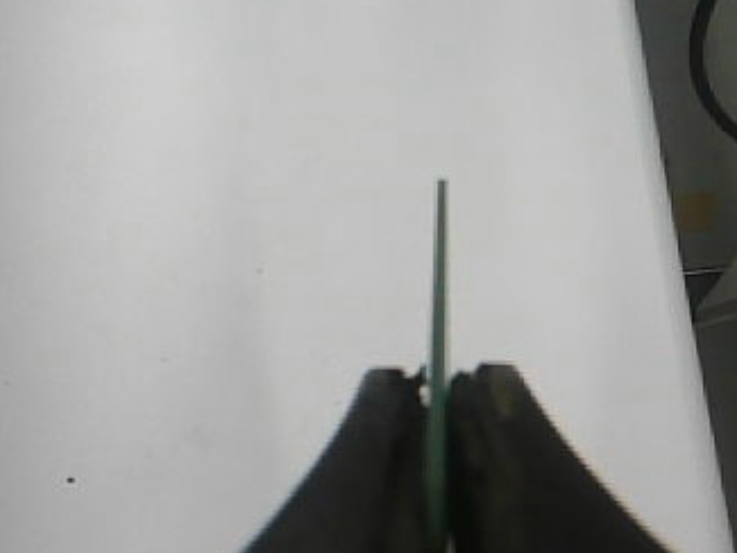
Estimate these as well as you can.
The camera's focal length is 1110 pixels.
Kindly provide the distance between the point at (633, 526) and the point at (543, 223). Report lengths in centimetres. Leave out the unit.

23.1

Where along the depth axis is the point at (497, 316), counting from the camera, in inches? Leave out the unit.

11.8

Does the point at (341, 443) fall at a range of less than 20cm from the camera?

yes

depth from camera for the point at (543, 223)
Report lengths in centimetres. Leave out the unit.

30.9

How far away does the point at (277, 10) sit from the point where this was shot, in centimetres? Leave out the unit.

32.3

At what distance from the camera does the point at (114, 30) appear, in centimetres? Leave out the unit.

31.9

